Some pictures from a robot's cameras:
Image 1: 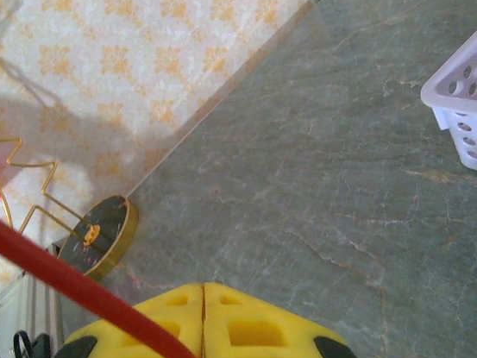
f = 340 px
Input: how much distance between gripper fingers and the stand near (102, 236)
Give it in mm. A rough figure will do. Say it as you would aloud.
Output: Four hundred twenty-nine millimetres.
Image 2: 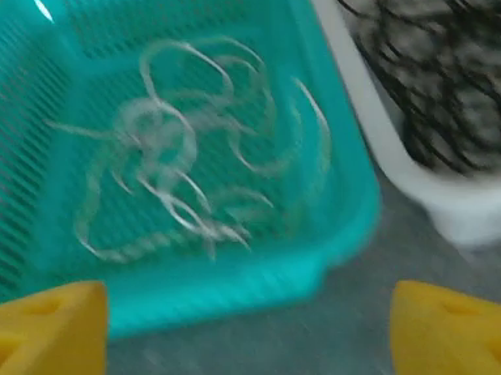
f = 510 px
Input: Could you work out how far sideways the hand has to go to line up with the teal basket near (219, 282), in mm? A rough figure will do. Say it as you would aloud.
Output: Left twelve millimetres.
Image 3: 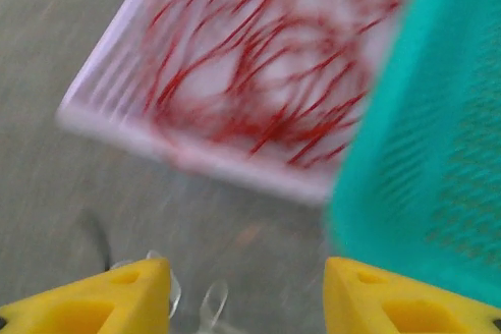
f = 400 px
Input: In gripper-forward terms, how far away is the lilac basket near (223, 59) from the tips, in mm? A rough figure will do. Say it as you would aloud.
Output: Three hundred fifteen millimetres.
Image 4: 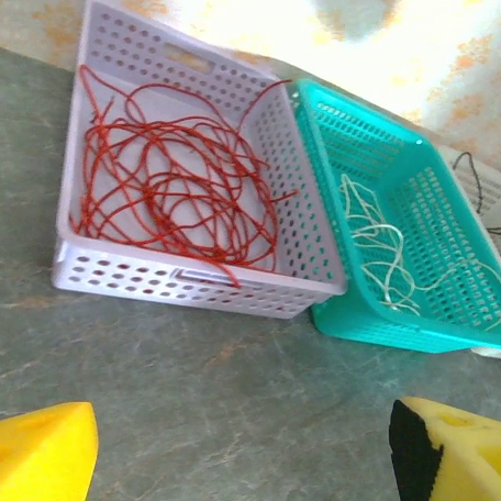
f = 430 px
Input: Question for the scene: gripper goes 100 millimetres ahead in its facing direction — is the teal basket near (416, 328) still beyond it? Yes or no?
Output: Yes.
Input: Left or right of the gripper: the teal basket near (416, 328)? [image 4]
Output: Right.
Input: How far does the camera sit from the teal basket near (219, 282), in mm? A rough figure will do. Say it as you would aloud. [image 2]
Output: Two hundred six millimetres.
